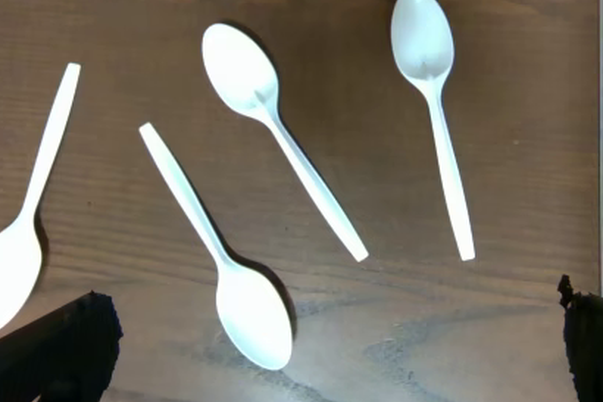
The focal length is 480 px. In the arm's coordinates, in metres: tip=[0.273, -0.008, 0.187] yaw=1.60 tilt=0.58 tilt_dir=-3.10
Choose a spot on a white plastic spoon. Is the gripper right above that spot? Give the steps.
White plastic spoon: pixel (422, 39)
Spot straight below the gripper: (337, 245)
Error right in the picture ≈ 0.052 m
Error up in the picture ≈ 0.127 m
Picture right, in the arm's axes = (cos(yaw), sin(yaw)) = (cos(1.60), sin(1.60)) = (-0.029, 1.000)
Picture up, in the arm's axes = (-sin(yaw), cos(yaw)) = (-1.000, -0.029)
Move = error right · picture right + error up · picture up = 0.052 · (-0.029, 1.000) + 0.127 · (-1.000, -0.029) = (-0.129, 0.048) m
Goal = tip + move = (0.273, -0.008) + (-0.129, 0.048) = (0.144, 0.040) m
Length of the move = √((-0.129)² + 0.048²) = 0.138 m
Lined up (within 0.02 m)? 0.138 ≥ 0.02, so no
